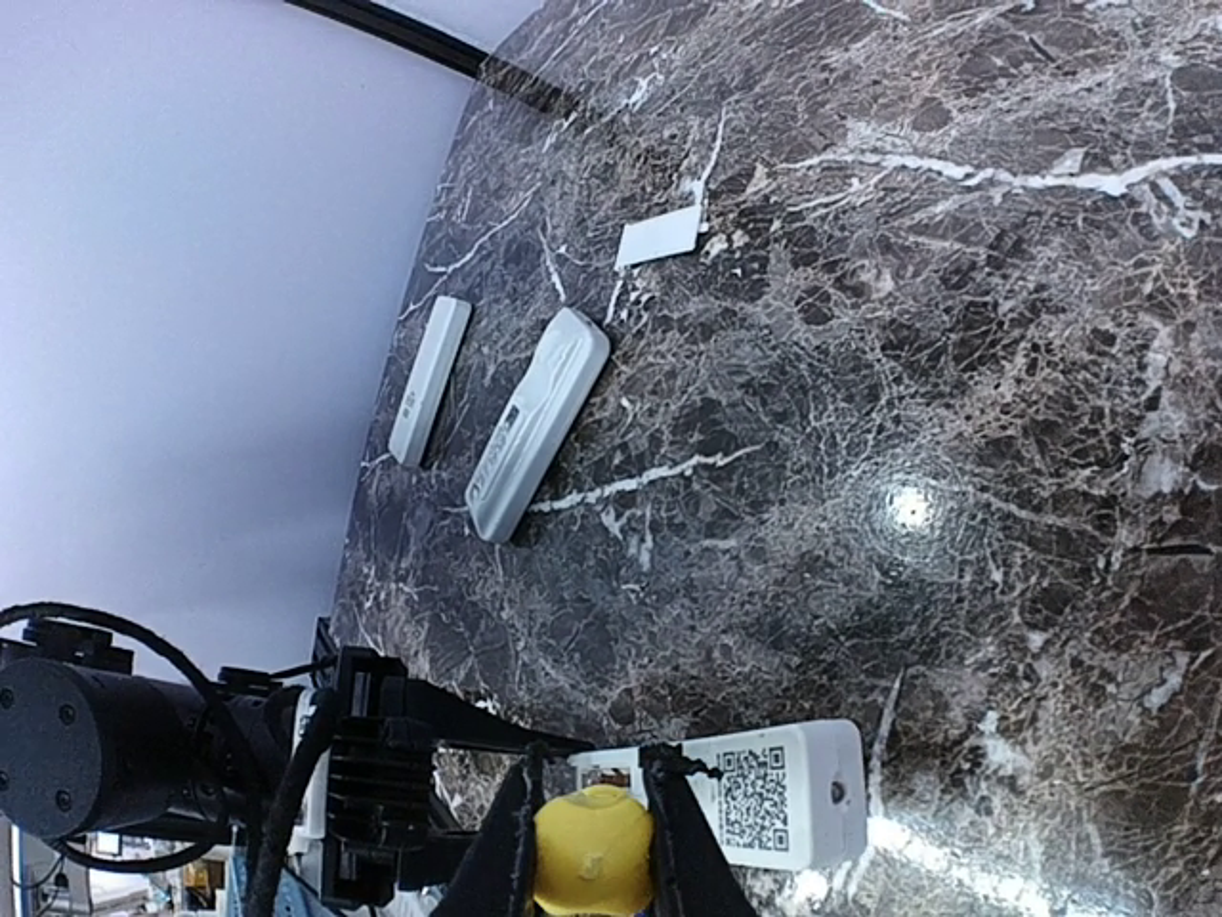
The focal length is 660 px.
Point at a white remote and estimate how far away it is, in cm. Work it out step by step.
Position in the image: (451, 314)
Opposite edges: (401, 461), (455, 298)
Size in the image = √((455 − 401)² + (461 − 298)²) = 172 px
True size ≈ 13.5 cm
Depth = focal length × true size / size in the image = 660 × 13.5 / 172 = 51.8 cm
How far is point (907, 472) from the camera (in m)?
0.179
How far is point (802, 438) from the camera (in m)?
0.215
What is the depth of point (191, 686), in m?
0.223
